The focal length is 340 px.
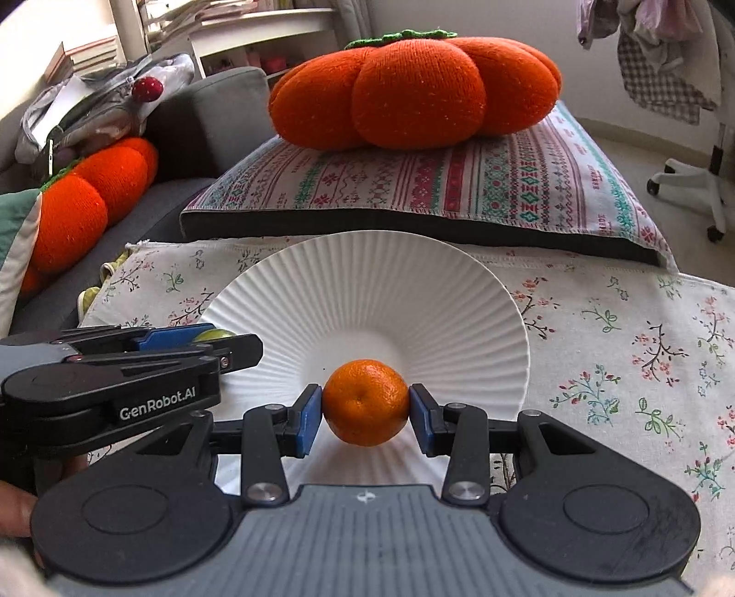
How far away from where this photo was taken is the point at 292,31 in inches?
43.27

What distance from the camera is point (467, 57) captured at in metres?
0.23

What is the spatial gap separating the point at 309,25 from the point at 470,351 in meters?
1.70

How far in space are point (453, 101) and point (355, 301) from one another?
0.18 m

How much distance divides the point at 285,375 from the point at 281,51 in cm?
189.9

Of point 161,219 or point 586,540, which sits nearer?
point 586,540

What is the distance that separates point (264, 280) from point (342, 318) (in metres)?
0.07

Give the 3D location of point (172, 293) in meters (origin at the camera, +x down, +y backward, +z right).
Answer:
(-0.019, -0.314, -0.199)

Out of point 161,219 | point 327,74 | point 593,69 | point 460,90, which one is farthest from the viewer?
point 593,69

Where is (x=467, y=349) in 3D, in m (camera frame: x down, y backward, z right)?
(0.022, -0.194, 0.060)

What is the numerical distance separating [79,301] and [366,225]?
0.35 metres

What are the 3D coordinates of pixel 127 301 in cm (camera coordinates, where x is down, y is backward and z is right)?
(-1.2, -31.0, -26.1)

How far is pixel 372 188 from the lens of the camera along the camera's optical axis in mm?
304

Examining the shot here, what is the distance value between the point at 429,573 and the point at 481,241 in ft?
0.92

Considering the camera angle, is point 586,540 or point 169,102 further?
point 169,102

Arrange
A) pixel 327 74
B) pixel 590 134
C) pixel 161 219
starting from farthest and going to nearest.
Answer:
pixel 590 134 → pixel 161 219 → pixel 327 74

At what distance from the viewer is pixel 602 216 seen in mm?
236

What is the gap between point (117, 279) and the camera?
32.4cm

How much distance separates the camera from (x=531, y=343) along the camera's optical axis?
0.719ft

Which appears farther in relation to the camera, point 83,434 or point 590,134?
point 590,134

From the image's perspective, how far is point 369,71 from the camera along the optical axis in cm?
25.2

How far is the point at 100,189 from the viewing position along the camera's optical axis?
0.35 metres

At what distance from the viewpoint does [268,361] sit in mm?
223
